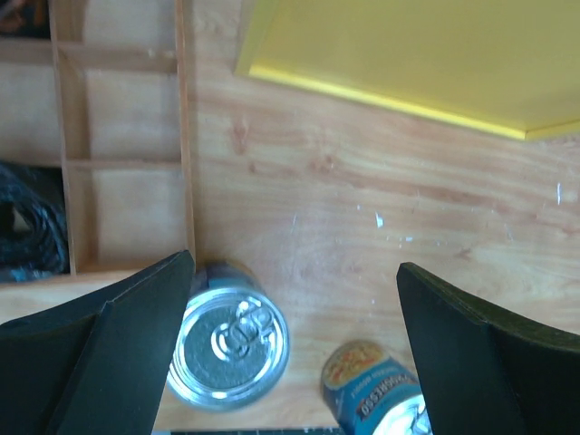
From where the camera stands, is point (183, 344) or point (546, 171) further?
point (546, 171)

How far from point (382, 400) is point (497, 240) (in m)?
0.252

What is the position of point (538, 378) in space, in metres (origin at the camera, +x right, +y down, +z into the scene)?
(0.043, 0.028, 0.062)

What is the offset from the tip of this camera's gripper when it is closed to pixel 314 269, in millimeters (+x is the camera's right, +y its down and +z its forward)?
(20, 31, 211)

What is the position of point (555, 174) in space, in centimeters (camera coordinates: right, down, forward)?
(32.4, -5.8, 43.7)

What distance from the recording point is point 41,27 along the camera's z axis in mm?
244

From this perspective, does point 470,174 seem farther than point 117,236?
Yes

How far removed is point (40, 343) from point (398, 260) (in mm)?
361

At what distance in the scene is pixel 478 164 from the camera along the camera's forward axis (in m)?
0.406

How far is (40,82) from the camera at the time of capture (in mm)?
284

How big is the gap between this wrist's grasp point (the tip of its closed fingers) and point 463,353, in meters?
0.076

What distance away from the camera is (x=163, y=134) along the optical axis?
31.2 centimetres

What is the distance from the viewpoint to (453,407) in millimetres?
94

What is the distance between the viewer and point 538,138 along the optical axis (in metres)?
0.395

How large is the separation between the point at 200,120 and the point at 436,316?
0.279 metres

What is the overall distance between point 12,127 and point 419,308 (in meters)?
0.332

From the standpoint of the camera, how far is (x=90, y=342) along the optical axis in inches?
2.99

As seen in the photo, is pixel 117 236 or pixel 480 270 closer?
pixel 117 236

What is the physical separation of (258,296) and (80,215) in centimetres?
16.0

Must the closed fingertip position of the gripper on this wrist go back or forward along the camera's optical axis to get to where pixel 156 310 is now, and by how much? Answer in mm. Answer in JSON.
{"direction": "back", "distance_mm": 37}

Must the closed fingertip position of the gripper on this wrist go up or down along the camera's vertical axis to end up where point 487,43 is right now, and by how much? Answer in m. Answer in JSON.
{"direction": "up", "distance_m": 0.134}

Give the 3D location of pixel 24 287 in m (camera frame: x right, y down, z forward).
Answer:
(-0.228, 0.056, 0.294)

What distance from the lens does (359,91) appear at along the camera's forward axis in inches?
13.66

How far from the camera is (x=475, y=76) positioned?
11.01 inches

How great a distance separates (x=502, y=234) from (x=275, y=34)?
0.346 m

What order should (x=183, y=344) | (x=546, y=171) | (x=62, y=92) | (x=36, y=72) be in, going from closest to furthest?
(x=183, y=344)
(x=62, y=92)
(x=36, y=72)
(x=546, y=171)

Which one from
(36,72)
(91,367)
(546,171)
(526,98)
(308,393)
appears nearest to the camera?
(91,367)
